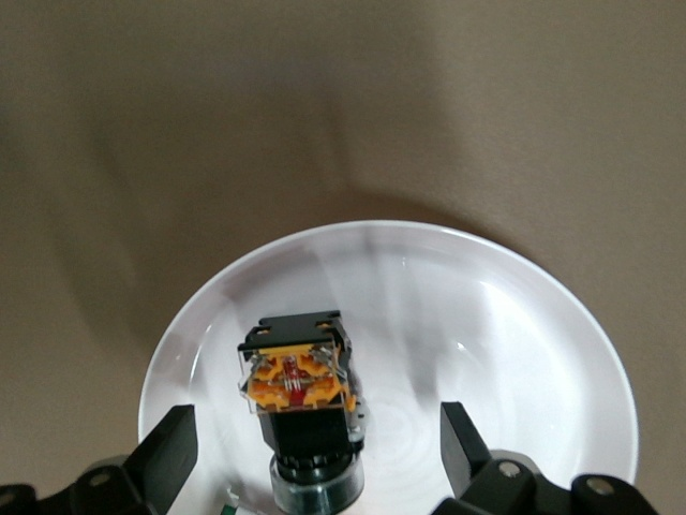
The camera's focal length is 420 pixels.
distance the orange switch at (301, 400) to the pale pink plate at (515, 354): 8.2 cm
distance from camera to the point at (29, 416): 18.1 cm
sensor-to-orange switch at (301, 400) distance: 13.8 cm
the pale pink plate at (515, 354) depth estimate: 15.7 cm
